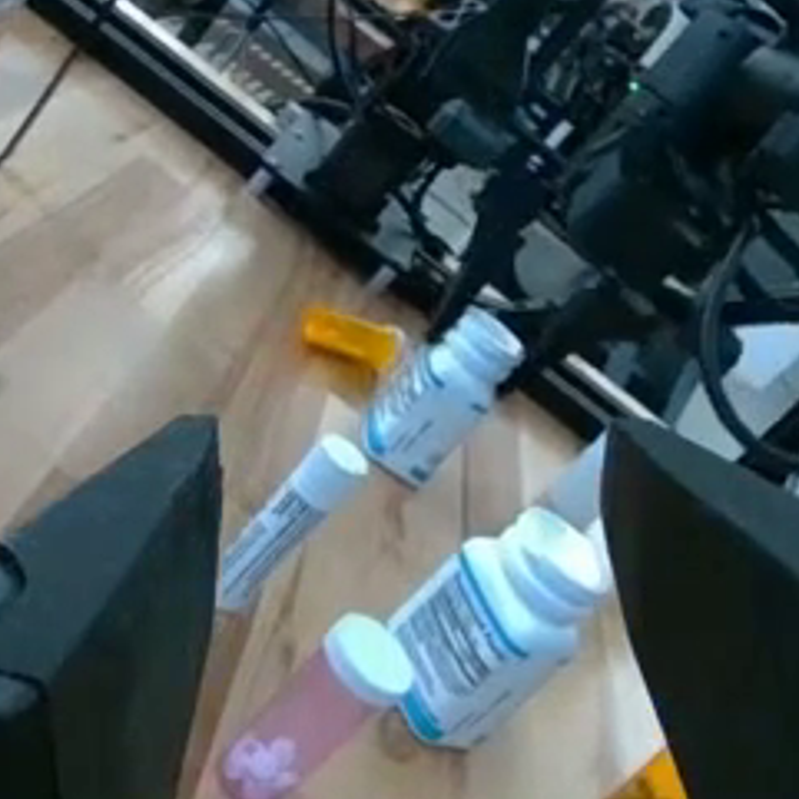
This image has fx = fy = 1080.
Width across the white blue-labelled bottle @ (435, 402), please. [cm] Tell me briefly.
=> 4.7cm, roughly.
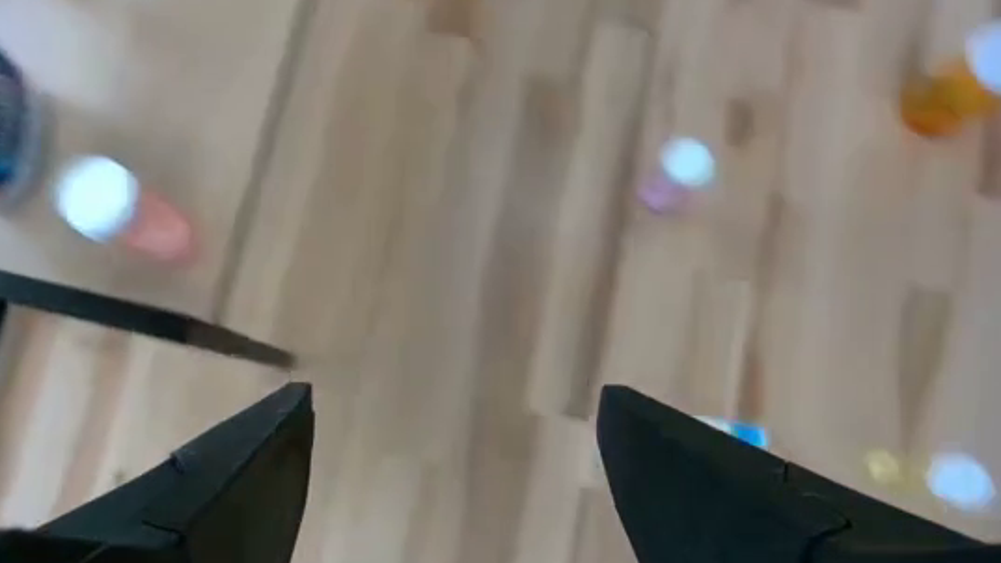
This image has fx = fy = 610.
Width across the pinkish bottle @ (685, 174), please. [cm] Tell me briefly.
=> 2.8cm, roughly.
